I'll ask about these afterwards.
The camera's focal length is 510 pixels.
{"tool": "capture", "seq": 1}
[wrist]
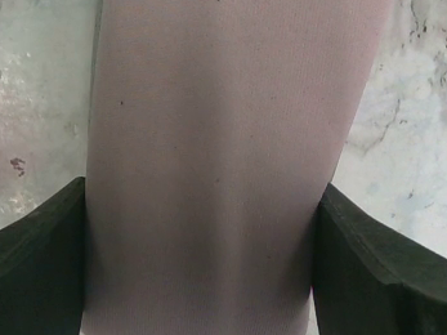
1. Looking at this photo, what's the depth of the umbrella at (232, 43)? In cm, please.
Around 10.7 centimeters.
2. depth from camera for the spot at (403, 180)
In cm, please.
Around 19.0 centimeters.
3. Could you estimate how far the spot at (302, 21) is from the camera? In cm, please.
Around 10.7 centimeters.
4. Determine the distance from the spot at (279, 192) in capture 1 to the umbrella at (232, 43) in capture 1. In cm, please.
Around 3.7 centimeters.
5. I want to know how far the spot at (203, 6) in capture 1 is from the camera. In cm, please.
Around 10.5 centimeters.
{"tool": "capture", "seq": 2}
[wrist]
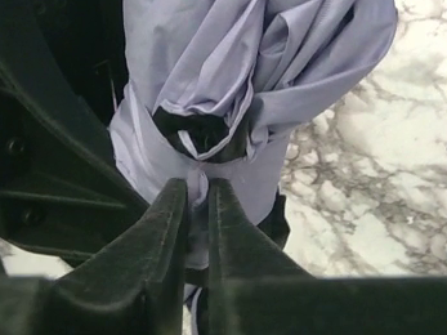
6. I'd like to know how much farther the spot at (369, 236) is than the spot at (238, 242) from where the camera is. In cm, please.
Around 41.4 centimeters.
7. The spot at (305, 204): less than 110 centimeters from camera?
Yep.
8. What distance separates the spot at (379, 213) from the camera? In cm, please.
Around 51.5 centimeters.
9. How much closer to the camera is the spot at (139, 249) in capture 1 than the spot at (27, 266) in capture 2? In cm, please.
54.8 centimeters.
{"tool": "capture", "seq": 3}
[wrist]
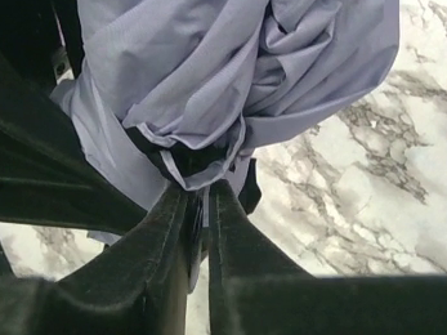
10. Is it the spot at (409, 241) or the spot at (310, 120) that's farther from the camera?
The spot at (409, 241).
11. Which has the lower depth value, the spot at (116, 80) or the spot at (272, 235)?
The spot at (116, 80).
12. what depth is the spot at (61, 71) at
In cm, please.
Around 20.1 centimeters.
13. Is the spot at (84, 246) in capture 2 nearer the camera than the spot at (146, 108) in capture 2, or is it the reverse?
The spot at (146, 108) in capture 2.
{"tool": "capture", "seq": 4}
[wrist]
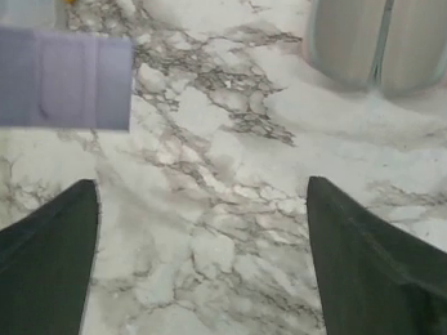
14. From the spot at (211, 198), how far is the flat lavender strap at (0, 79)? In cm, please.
Around 34.5 centimeters.
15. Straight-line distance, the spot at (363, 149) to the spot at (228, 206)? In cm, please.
Around 13.1 centimeters.
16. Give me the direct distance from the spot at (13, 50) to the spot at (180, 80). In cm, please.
Around 38.1 centimeters.
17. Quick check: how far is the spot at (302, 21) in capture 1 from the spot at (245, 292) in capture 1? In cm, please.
Around 6.8 centimeters.
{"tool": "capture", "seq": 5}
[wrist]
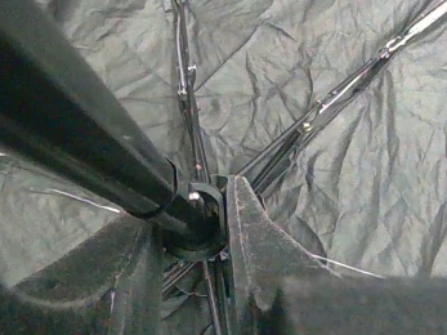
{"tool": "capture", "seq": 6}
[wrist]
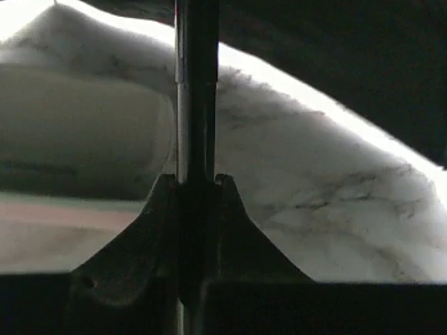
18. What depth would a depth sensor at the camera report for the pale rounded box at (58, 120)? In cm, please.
Around 42.8 centimeters.
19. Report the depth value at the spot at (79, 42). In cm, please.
Around 50.5 centimeters.
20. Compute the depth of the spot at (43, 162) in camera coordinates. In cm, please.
Around 42.3 centimeters.
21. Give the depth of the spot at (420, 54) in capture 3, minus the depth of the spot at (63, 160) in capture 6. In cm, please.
8.5 centimeters.
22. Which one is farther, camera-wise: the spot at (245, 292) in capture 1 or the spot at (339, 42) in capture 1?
The spot at (245, 292) in capture 1.
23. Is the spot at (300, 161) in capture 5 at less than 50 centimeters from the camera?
Yep.
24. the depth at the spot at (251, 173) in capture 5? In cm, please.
Around 25.4 centimeters.
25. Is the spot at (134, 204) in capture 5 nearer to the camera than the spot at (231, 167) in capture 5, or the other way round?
The spot at (134, 204) in capture 5.
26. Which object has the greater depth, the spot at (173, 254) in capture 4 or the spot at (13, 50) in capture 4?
The spot at (173, 254) in capture 4.
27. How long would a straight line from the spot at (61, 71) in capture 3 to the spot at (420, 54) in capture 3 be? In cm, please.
Around 41.7 centimeters.
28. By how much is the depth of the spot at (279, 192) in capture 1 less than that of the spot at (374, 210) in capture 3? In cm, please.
35.3 centimeters.
